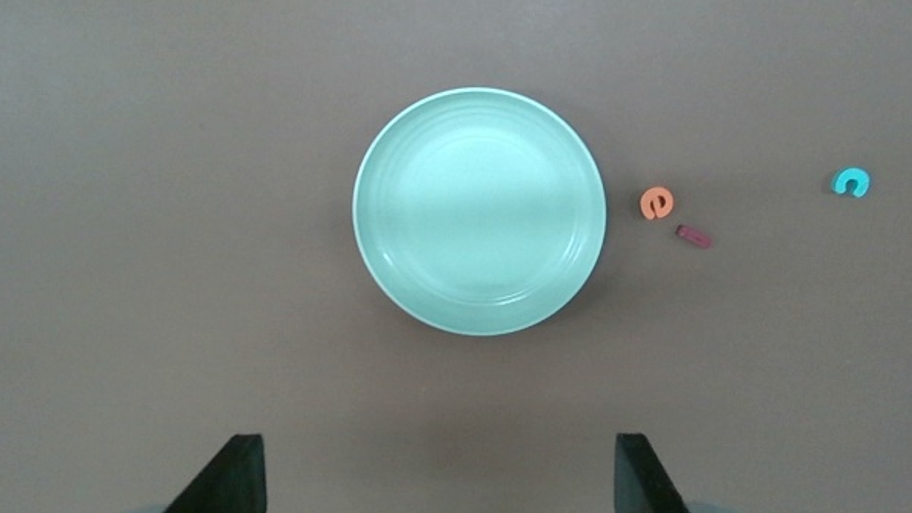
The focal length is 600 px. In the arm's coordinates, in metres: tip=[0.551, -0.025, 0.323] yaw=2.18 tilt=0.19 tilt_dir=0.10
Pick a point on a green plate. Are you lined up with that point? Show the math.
Green plate: pixel (479, 207)
Going straight down, the gripper lands at: (503, 197)
Gap right in the picture ≈ -0.019 m
Gap up in the picture ≈ -0.008 m
Picture right, in the arm's axes = (cos(yaw), sin(yaw)) = (cos(2.18), sin(2.18)) = (-0.572, 0.820)
Picture up, in the arm's axes = (-sin(yaw), cos(yaw)) = (-0.820, -0.572)
Move = gap right × picture right + gap up × picture up = -0.019 × (-0.572, 0.820) + (-0.008) × (-0.820, -0.572) = (0.017, -0.011) m
Target = tip + move = (0.551, -0.025) + (0.017, -0.011) = (0.568, -0.036) m
Length of the move = √(0.017² + (-0.011)²) = 0.02025 m
Lined up (within 0.02 m)? 0.02025 ≥ 0.02, so no
